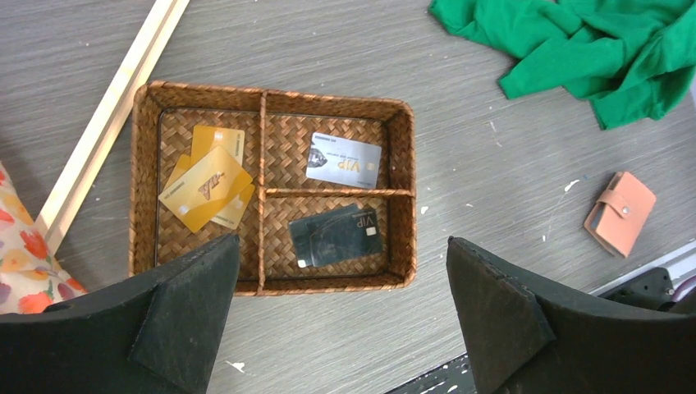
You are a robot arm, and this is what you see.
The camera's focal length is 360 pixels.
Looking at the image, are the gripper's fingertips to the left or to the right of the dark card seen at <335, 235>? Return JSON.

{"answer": "right"}

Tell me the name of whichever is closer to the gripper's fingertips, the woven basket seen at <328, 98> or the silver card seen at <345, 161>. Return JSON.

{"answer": "woven basket"}

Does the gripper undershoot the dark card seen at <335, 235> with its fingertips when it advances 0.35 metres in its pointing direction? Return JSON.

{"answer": false}

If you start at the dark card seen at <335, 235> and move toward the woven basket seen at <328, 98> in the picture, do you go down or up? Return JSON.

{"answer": "up"}

